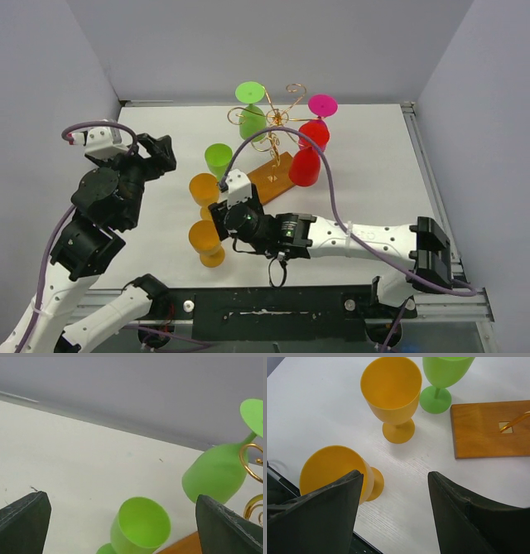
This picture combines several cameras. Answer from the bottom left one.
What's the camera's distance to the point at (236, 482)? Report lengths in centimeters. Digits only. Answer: 42.8
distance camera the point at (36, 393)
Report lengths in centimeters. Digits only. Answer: 76.3
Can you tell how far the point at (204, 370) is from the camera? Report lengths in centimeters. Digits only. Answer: 69.1
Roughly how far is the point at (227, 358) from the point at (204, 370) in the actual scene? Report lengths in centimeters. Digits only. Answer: 5.4
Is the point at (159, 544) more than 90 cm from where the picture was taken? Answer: no
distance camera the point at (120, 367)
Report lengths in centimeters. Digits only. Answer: 69.8
